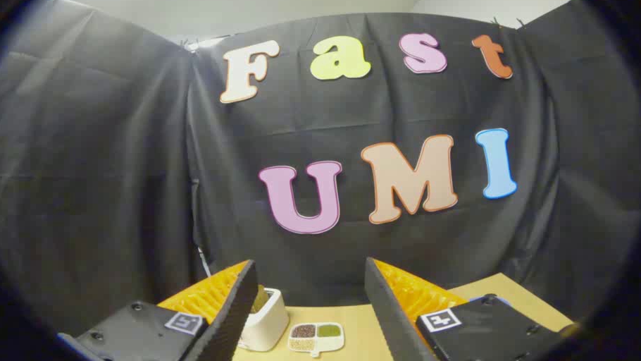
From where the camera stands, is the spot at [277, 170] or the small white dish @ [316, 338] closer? small white dish @ [316, 338]
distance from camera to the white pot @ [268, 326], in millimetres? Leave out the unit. 464
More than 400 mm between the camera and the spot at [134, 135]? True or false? True.
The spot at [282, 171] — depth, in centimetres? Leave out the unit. 81.4
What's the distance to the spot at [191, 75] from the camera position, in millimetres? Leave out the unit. 842
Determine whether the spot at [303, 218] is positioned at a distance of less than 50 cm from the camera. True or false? False.
